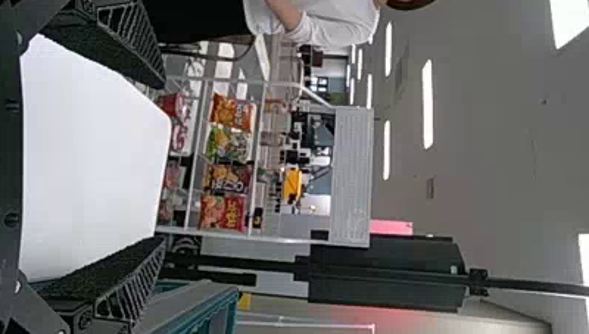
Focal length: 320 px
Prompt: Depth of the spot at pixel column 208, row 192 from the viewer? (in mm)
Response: approximately 1529 millimeters

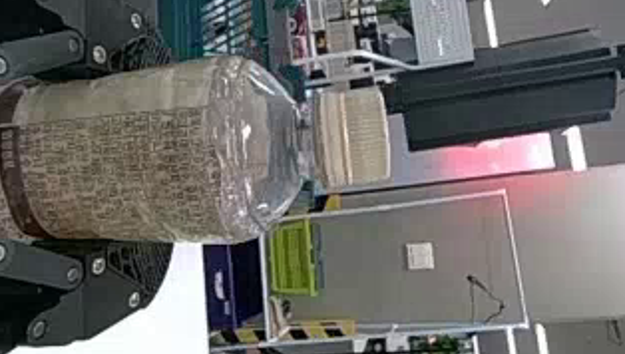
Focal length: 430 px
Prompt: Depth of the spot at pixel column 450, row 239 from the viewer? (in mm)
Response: approximately 2099 millimeters

